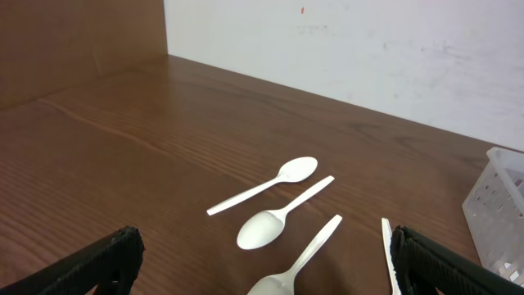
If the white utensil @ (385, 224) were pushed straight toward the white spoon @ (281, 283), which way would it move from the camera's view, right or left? left
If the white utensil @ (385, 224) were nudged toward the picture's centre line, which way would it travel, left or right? left
